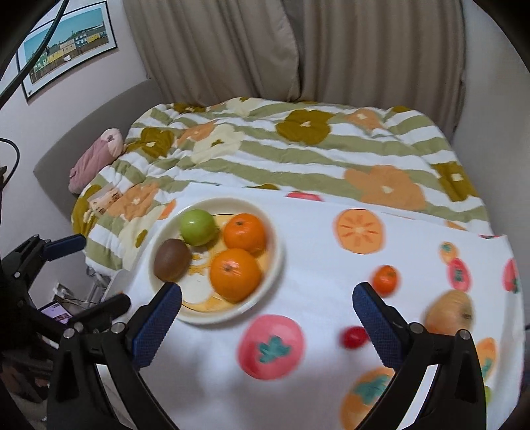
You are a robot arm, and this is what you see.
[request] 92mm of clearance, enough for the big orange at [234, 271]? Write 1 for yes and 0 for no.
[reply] 1
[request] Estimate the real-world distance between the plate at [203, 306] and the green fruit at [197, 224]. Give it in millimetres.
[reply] 111mm
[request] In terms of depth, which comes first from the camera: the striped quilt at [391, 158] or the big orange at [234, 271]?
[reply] the big orange
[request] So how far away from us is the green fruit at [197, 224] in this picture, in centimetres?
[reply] 27cm
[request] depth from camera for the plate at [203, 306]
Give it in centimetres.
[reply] 24cm
